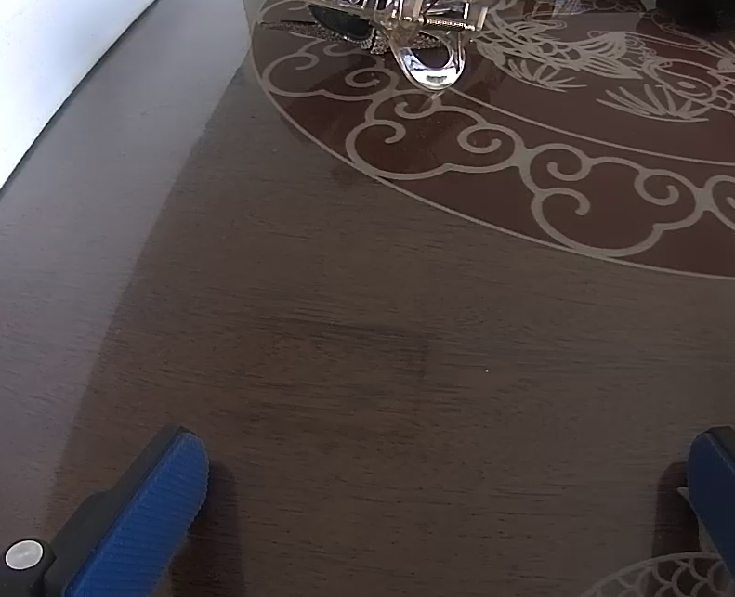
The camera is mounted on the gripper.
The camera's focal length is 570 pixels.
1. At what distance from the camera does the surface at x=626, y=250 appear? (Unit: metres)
0.144 metres.
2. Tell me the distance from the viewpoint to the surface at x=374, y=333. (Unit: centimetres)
13.7 centimetres.
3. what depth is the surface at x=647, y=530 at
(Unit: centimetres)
10.1 centimetres.
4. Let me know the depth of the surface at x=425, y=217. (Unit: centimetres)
15.8 centimetres.
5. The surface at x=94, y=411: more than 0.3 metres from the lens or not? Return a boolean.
False
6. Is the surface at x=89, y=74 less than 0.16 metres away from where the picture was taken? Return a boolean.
False
